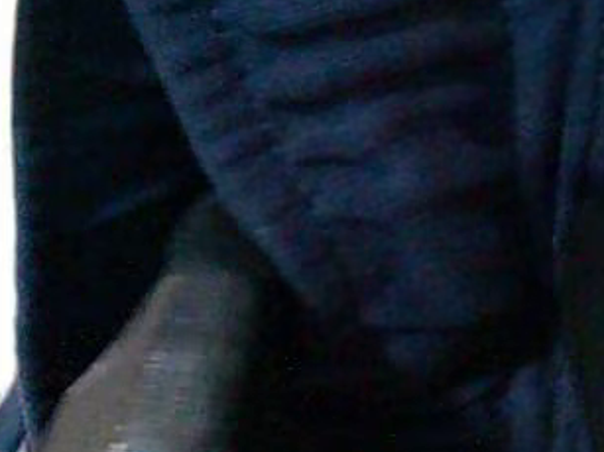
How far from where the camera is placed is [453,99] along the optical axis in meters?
0.082

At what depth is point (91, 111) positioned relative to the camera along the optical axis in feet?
0.277

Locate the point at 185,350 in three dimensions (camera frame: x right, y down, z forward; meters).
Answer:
(-0.009, 0.010, 0.065)

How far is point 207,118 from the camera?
76 millimetres

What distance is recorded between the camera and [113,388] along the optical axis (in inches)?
2.46

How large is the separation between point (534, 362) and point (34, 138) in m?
0.065

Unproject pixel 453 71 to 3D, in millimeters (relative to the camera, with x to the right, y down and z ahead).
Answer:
(16, -16, 81)

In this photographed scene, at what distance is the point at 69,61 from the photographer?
3.21 inches

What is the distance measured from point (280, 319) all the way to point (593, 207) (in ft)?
0.128

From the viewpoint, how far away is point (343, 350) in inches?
3.54

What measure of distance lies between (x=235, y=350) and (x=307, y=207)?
19 mm

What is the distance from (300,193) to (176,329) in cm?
2.0

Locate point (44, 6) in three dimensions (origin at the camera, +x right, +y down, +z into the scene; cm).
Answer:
(-2.5, -2.1, 7.9)

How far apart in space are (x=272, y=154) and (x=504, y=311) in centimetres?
3.7

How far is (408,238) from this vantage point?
0.085m

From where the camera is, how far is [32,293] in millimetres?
93

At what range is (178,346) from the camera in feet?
0.215
